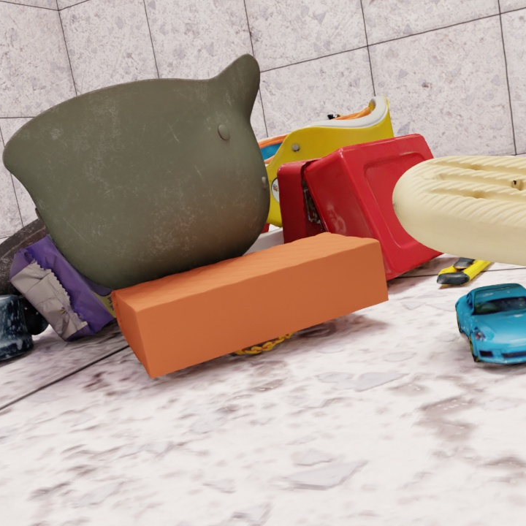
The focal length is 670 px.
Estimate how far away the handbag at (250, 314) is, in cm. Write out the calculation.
Edge pixels: (122, 335), (383, 262)
Real span: about 19.5 cm
Span in pixels = sqrt((383 - 122)^2 + (335 - 262)^2) = 271 px
Distance from the camera = focal length * real span / span in pixels = 670 * 19.5 / 271 = 48.2 cm
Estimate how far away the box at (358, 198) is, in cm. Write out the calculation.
Edge pixels: (279, 170), (440, 254)
Real span: about 17.2 cm
Span in pixels = sqrt((440 - 279)^2 + (254 - 170)^2) = 182 px
Distance from the camera = focal length * real span / span in pixels = 670 * 17.2 / 182 = 63.3 cm
